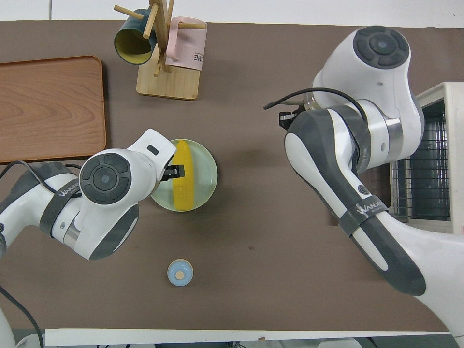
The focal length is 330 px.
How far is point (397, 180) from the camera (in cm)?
81.2
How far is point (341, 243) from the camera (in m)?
0.840
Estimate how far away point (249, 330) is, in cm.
82.0
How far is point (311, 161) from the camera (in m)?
0.437
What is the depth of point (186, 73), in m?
0.868
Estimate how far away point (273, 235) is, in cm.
84.1
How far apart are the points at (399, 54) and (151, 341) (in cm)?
78.0
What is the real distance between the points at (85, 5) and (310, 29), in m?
0.607
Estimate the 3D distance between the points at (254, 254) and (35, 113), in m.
0.668
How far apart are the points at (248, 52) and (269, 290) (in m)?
0.618
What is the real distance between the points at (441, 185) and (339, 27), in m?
0.479
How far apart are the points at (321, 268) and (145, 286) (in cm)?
44.5
